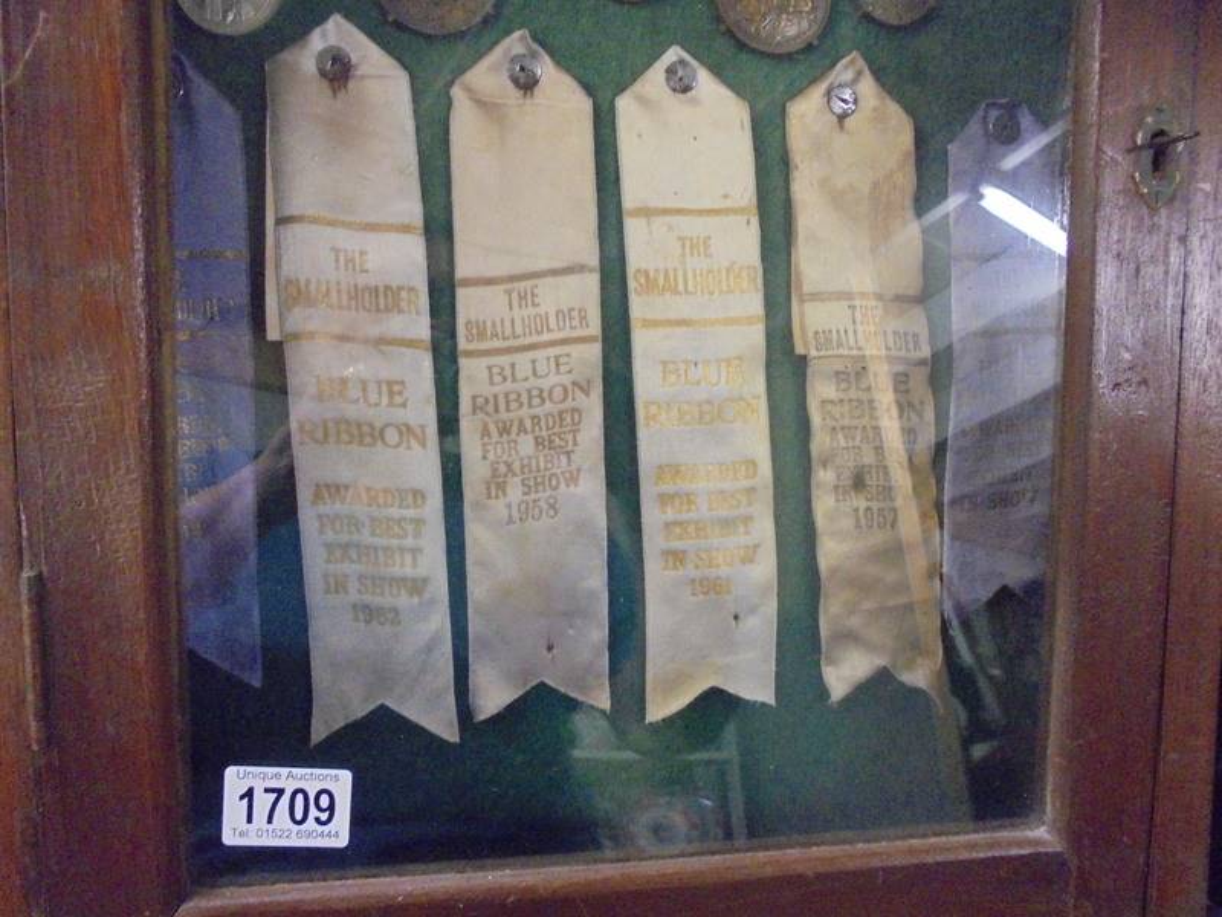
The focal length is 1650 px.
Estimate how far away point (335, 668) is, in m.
0.530
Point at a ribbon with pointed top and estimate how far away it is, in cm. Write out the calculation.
Location: (359, 382)
Edge pixels: (335, 16), (390, 706)
Size in the image = √((390 - 335)² + (706 - 16)²) = 692 px
Actual size ≈ 21.8 cm
Depth = focal length · actual size / size in the image = 1650 · 21.8 / 692 = 52.0 cm
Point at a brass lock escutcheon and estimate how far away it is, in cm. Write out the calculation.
Location: (1158, 156)
Edge pixels: (1154, 208), (1164, 106)
Size in the image = √((1164 - 1154)² + (208 - 106)²) = 102 px
Actual size ≈ 3.2 cm
Depth = focal length · actual size / size in the image = 1650 · 3.2 / 102 = 51.8 cm
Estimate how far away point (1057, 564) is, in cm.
53.3
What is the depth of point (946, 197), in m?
0.552
